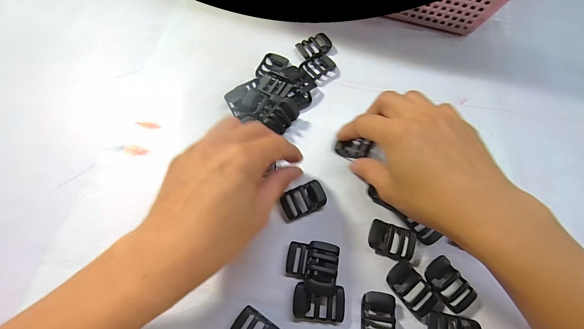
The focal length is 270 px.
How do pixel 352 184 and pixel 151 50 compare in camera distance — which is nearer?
pixel 352 184

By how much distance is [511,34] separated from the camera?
0.332 metres

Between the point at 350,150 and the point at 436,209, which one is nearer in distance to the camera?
the point at 436,209

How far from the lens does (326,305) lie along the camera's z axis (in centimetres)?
19.8

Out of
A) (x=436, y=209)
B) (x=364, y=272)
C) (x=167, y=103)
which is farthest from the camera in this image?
(x=167, y=103)

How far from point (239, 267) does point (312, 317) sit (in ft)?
0.215

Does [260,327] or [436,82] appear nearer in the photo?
[260,327]

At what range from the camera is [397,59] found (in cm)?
31.1

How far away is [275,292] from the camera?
0.680 feet

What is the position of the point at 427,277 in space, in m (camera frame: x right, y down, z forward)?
(0.107, 0.088, 0.211)

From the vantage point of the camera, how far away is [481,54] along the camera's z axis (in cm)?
31.6

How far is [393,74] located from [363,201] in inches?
6.14

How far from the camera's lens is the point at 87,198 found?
0.227m

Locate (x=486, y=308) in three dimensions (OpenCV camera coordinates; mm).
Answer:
(151, 112, 207)

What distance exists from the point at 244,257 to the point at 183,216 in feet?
0.289

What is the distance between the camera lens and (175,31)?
0.309m

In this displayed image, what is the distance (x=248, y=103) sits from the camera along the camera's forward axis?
0.255 metres

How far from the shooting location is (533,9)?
35.5 cm

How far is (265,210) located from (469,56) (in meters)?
0.307

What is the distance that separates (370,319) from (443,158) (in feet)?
0.434

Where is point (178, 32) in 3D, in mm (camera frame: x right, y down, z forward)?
(-131, -152, 309)

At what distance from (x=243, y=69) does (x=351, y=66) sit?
0.398 ft

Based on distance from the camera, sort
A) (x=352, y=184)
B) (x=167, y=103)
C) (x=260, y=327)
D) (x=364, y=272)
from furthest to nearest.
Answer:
(x=167, y=103), (x=352, y=184), (x=364, y=272), (x=260, y=327)
